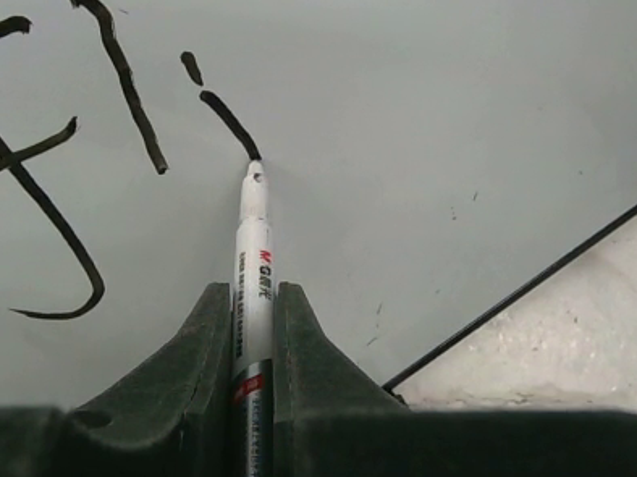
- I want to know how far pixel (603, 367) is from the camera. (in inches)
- ~11.9 in
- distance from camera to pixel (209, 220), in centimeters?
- ~18.9 cm
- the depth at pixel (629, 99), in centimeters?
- ~24.8 cm
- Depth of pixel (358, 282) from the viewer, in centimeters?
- ~23.6 cm
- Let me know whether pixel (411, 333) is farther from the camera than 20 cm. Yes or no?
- yes
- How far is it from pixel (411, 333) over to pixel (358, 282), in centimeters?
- ~4.8 cm
